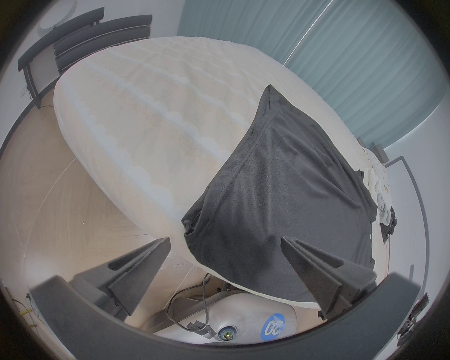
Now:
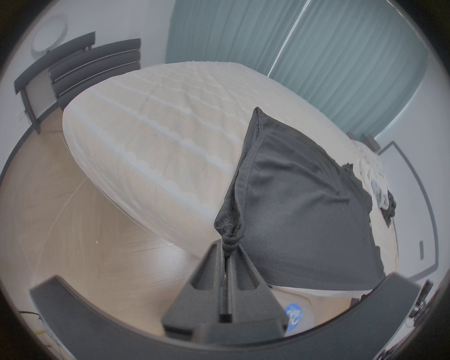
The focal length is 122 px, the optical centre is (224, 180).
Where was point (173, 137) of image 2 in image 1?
[156, 108]
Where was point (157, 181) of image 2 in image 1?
[123, 166]
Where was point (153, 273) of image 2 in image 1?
hidden
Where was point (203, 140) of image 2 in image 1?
[196, 115]
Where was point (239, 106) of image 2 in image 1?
[249, 84]
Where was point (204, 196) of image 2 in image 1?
[183, 193]
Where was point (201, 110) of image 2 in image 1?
[201, 81]
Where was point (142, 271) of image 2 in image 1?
hidden
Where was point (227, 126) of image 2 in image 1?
[231, 103]
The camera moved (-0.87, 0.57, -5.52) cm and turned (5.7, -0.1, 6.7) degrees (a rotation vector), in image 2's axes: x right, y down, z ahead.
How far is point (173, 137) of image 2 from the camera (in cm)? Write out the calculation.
In image 1: (156, 108)
Lens distortion: too large to triangulate
Estimated depth ~ 19.4 cm
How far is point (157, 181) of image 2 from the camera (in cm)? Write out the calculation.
In image 1: (123, 166)
Lens distortion: too large to triangulate
Estimated depth ~ 15.5 cm
